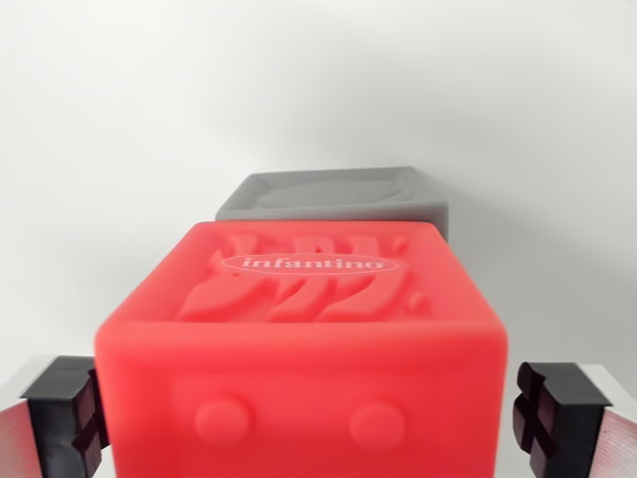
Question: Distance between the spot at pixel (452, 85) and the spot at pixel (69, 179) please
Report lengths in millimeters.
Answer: 125mm

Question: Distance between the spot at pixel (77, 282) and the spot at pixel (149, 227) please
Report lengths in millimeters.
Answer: 33mm

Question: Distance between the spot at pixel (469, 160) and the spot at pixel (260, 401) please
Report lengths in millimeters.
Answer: 117mm

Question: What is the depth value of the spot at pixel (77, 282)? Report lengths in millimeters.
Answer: 174mm

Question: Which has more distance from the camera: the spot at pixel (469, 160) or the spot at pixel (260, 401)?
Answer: the spot at pixel (469, 160)

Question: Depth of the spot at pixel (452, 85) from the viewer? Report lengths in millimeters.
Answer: 155mm

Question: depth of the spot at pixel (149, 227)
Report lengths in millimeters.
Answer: 168mm

